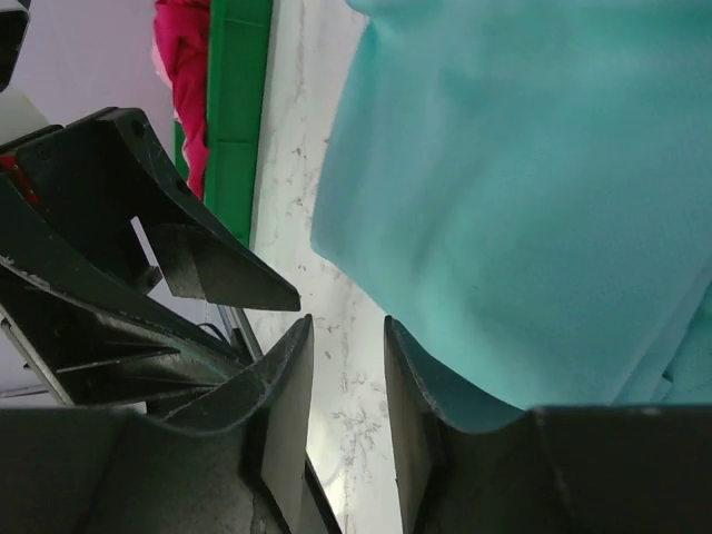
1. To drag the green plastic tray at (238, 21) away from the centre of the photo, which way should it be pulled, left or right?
Left
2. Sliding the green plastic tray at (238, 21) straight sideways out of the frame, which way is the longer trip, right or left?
Right
